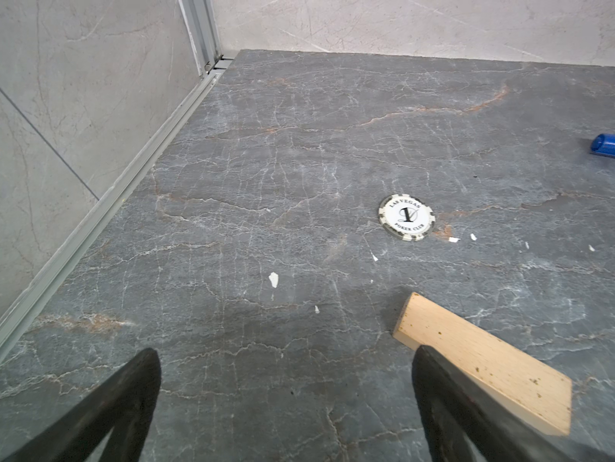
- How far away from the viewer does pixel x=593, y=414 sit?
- Somewhere near 0.145 meters.
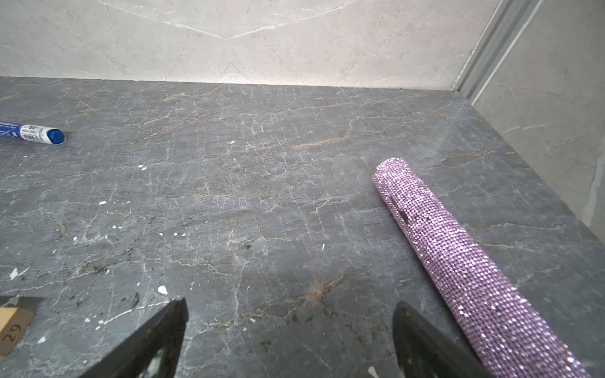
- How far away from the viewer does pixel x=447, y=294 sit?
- Somewhere near 0.150 meters.
